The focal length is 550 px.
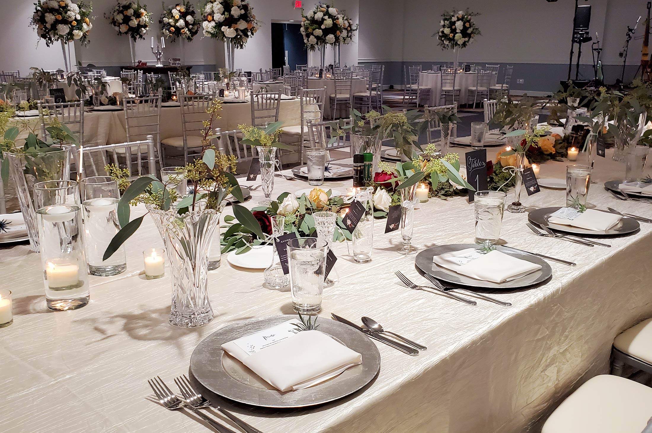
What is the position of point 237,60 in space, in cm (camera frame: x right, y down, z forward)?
(-196, -348, 1218)

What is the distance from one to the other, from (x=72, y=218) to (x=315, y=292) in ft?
1.69

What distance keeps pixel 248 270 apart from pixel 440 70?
10.4 meters

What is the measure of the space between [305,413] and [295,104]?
5.55 m

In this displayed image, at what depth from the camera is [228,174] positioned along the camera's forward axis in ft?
3.28

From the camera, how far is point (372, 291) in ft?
4.15

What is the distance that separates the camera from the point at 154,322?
110 cm

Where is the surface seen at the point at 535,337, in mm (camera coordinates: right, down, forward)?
(475, 275, 1241)

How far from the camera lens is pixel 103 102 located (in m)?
5.29

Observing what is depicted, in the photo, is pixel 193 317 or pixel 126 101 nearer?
pixel 193 317

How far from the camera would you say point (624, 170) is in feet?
8.95

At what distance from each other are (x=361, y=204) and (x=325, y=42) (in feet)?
30.9

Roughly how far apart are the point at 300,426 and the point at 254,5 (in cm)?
1260

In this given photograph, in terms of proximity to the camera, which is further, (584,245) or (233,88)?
(233,88)

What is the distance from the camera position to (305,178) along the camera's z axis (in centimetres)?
245

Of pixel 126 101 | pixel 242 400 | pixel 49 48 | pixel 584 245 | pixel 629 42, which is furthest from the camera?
pixel 629 42

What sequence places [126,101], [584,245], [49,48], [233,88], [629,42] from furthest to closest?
[629,42]
[49,48]
[233,88]
[126,101]
[584,245]

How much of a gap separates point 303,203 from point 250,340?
68 cm

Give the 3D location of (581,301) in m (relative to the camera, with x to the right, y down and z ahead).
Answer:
(0.65, 0.22, 1.39)

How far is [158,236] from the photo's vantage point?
165 centimetres

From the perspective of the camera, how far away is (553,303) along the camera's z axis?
4.16 feet

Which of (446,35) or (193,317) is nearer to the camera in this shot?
(193,317)

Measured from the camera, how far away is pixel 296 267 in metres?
1.08
